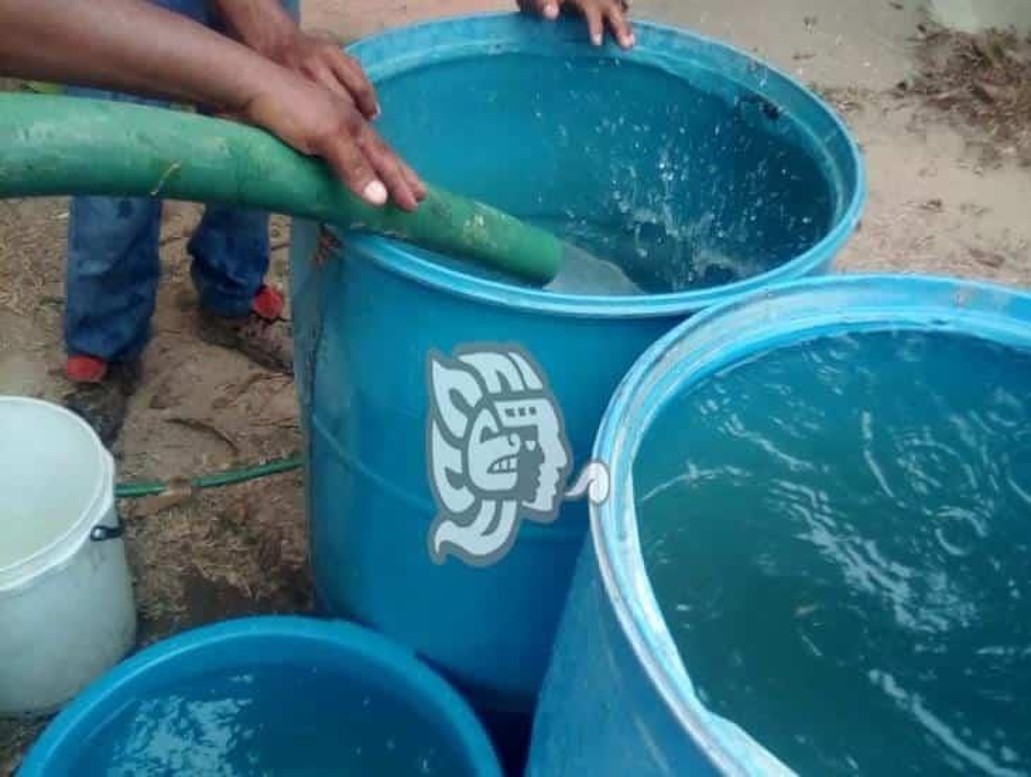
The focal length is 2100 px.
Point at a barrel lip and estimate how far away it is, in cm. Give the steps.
Position in the image: (651, 55)
Edge pixels: (350, 51), (863, 199)
Apparent size = √((863 - 350)² + (199 - 51)²) = 534 px
Physical size ≈ 62.3 cm
Distance from the camera = focal length · physical size / apparent size = 2100 · 62.3 / 534 = 245.0 cm
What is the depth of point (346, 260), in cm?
223.3
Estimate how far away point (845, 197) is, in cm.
232.1
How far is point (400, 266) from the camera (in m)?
2.17
